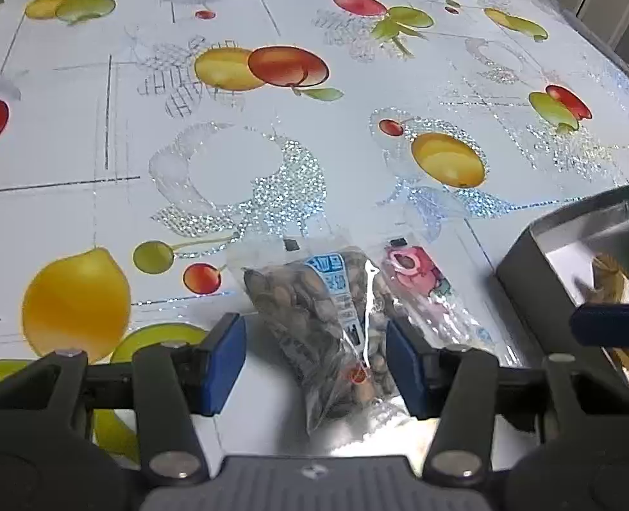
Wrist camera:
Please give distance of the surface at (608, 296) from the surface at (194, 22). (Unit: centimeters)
36.6 centimetres.
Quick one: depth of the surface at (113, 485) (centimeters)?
5.3 centimetres.
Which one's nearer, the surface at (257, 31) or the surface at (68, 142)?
The surface at (68, 142).
